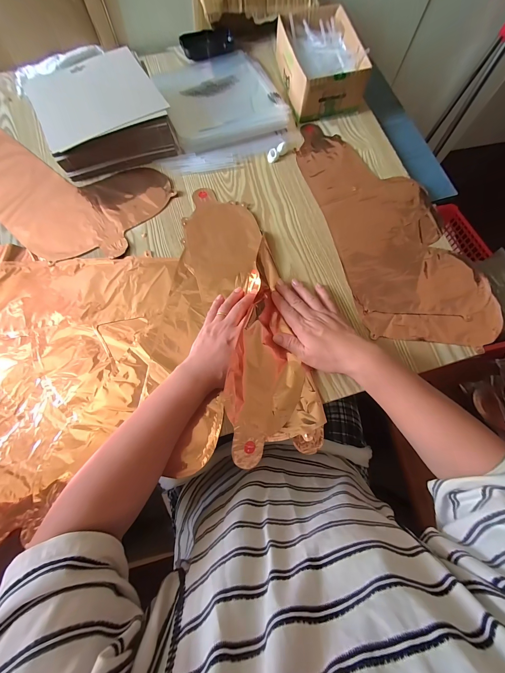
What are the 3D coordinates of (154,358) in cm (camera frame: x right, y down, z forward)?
(-14.6, 3.3, 38.4)

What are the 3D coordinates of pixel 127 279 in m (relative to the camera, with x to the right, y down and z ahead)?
(-0.201, -0.092, 0.414)

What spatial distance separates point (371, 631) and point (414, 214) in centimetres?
53.6

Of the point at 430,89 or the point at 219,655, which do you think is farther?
the point at 430,89

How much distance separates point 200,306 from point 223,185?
0.240 m

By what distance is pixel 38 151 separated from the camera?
492 millimetres

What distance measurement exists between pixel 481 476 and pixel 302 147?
57.5 centimetres

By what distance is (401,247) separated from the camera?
0.430 metres

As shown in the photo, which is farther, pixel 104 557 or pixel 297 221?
pixel 297 221

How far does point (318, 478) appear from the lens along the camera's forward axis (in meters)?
0.372

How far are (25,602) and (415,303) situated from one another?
538 millimetres

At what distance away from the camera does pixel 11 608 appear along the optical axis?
18.5cm

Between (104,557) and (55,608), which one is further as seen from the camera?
(104,557)

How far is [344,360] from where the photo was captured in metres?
0.326

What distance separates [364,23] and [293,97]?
0.468m

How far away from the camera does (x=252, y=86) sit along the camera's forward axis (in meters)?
0.524

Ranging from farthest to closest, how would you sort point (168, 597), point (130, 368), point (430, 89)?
1. point (430, 89)
2. point (130, 368)
3. point (168, 597)

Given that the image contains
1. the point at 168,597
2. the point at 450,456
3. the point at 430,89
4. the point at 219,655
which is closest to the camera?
the point at 219,655

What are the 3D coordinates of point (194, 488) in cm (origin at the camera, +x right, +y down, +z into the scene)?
(-10.6, 27.9, 47.2)

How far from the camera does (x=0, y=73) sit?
54.1cm

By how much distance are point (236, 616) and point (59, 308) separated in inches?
17.23

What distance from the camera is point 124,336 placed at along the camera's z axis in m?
0.389

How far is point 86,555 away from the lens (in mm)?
217
